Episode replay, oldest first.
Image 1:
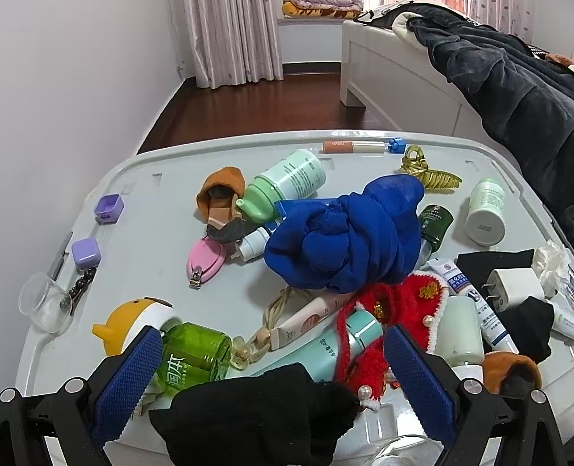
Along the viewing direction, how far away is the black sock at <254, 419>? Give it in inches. 4.0
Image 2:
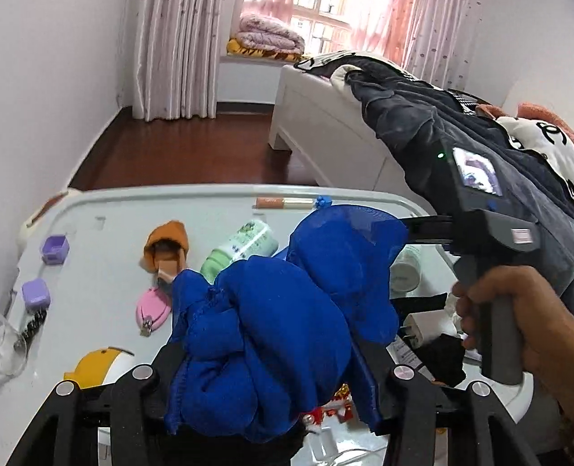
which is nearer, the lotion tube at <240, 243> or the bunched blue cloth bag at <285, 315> bunched blue cloth bag
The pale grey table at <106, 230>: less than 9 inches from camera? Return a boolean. False
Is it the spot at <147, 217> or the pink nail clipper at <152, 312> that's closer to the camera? pink nail clipper at <152, 312>
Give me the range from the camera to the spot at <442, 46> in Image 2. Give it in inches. 70.4
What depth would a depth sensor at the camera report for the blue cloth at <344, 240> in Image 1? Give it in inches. 6.8
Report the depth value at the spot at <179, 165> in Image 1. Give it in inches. 13.9
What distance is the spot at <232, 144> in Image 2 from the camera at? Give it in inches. 58.3
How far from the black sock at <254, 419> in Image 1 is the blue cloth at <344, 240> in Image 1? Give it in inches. 4.6
